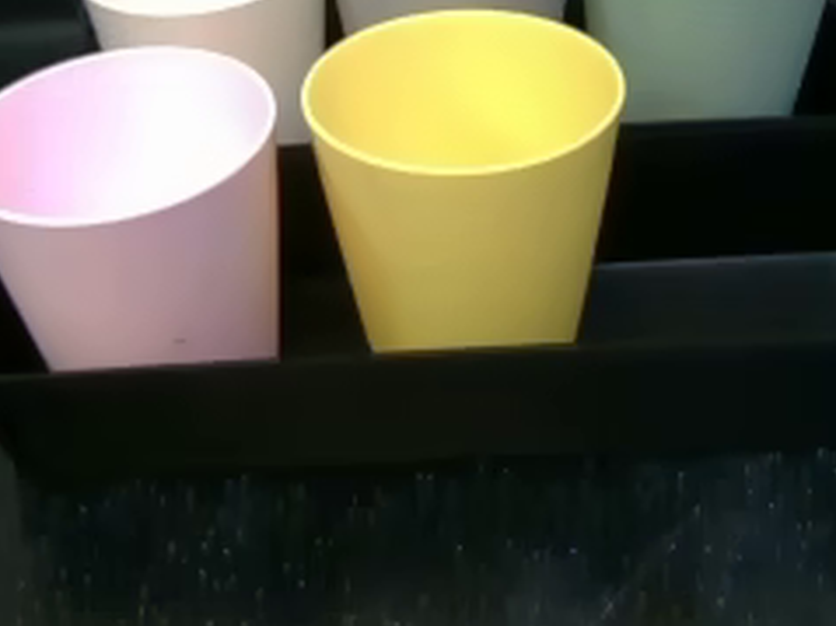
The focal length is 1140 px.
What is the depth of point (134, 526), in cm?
27.6
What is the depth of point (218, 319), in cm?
26.1
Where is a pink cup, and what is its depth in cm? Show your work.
Pixel: (110, 162)
Endpoints: (106, 53), (125, 364)
Apparent span = √((125 - 106)² + (364 - 53)²) = 312 px
Actual span ≈ 7.8 cm
Distance = focal length · actual span / apparent span = 1140 · 7.8 / 312 = 28.5 cm
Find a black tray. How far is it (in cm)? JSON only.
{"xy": [809, 295], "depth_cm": 32.2}
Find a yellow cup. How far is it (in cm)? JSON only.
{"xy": [459, 103], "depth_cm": 29.8}
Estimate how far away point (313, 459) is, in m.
0.277
